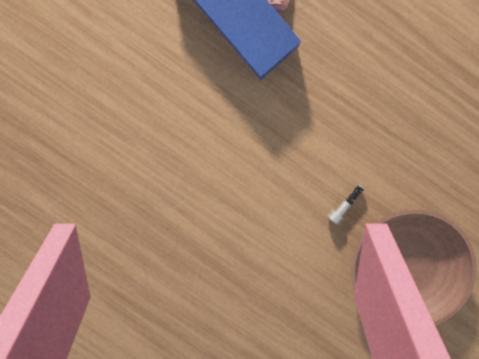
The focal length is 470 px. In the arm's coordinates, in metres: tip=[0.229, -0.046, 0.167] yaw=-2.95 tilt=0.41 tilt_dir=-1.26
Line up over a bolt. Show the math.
Bolt: pixel (344, 206)
Spot straight below the gripper: (250, 166)
Gap right in the image ≈ 0.073 m
Gap up in the image ≈ -0.030 m
Image right, in the arm's axes = (cos(yaw), sin(yaw)) = (cos(-2.95), sin(-2.95)) = (-0.982, -0.190)
Image up, in the arm's axes = (-sin(yaw), cos(yaw)) = (0.190, -0.982)
Move = gap right × image right + gap up × image up = 0.073 × (-0.982, -0.190) + (-0.030) × (0.190, -0.982) = (-0.077, 0.016) m
Goal = tip + move = (0.229, -0.046) + (-0.077, 0.016) = (0.152, -0.030) m
Distance to move = √((-0.077)² + 0.016²) = 0.079 m
Lined up to begin with (within 0.02 m)? 0.079 ≥ 0.02, so no
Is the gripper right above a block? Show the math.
Block: pixel (253, 32)
Spot straight below the gripper: (250, 166)
Gap right in the image ≈ 0.002 m
Gap up in the image ≈ 0.097 m
Image right, in the arm's axes = (cos(yaw), sin(yaw)) = (cos(-2.95), sin(-2.95)) = (-0.982, -0.190)
Image up, in the arm's axes = (-sin(yaw), cos(yaw)) = (0.190, -0.982)
Move = gap right × image right + gap up × image up = 0.002 × (-0.982, -0.190) + 0.097 × (0.190, -0.982) = (0.016, -0.096) m
Goal = tip + move = (0.229, -0.046) + (0.016, -0.096) = (0.245, -0.142) m
Distance to move = √(0.016² + (-0.096)²) = 0.097 m
Lined up (within 0.02 m)? 0.097 ≥ 0.02, so no
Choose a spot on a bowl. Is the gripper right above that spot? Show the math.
Bowl: pixel (431, 259)
Spot straight below the gripper: (250, 166)
Gap right in the image ≈ 0.143 m
Gap up in the image ≈ -0.074 m
Image right, in the arm's axes = (cos(yaw), sin(yaw)) = (cos(-2.95), sin(-2.95)) = (-0.982, -0.190)
Image up, in the arm's axes = (-sin(yaw), cos(yaw)) = (0.190, -0.982)
Move = gap right × image right + gap up × image up = 0.143 × (-0.982, -0.190) + (-0.074) × (0.190, -0.982) = (-0.154, 0.045) m
Goal = tip + move = (0.229, -0.046) + (-0.154, 0.045) = (0.075, -0.001) m
Distance to move = √((-0.154)² + 0.045²) = 0.160 m
Lined up (within 0.02 m)? 0.160 ≥ 0.02, so no
